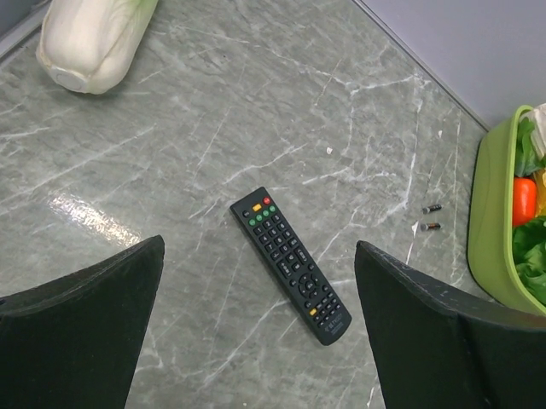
* **the remote control range from camera:** 14.2 inches
* **the remote control size along longest axis:** 7.3 inches
* **the green tray seen at (493,272)–the remote control seen at (313,297) distance:** 11.8 inches
